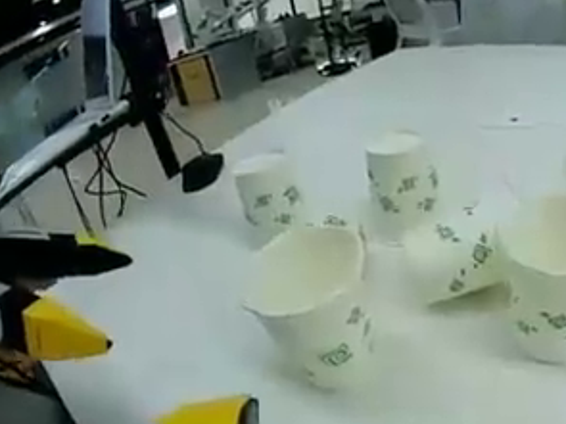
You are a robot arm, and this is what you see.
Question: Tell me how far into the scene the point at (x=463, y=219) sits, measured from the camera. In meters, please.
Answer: ~0.243 m

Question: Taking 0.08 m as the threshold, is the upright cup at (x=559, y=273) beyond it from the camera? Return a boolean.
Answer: True

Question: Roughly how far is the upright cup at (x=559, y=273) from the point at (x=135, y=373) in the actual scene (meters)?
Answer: ~0.325 m

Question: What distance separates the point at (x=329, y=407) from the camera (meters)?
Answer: ~0.229 m

